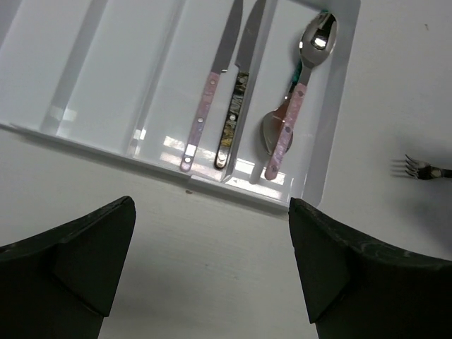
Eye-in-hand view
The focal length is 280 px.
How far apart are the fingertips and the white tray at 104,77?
222 millimeters in a straight line.

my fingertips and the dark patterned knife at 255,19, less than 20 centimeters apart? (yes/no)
no

